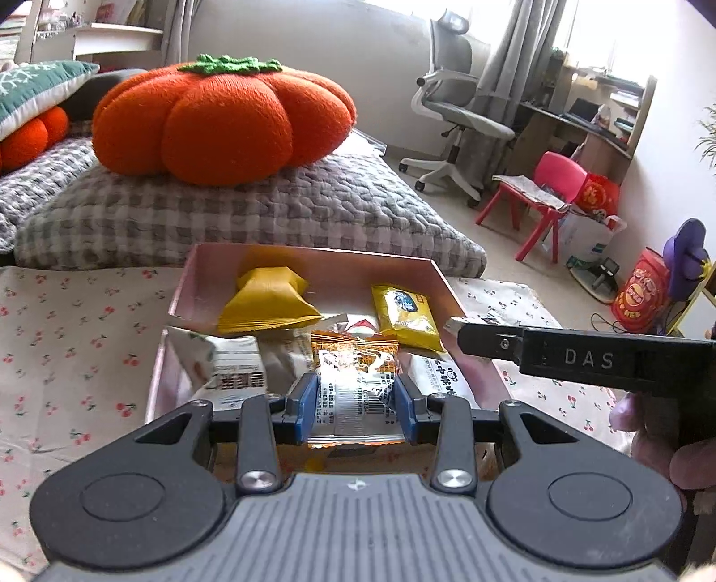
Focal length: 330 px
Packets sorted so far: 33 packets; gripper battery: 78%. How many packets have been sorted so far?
33 packets
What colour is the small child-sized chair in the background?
The small chair is red.
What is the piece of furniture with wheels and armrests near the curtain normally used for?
It is normally used for sitting on, such as while working at a desk.
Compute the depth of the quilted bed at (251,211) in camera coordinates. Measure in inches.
13.4 inches.
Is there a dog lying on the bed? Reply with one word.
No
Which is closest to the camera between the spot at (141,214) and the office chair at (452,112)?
The spot at (141,214).
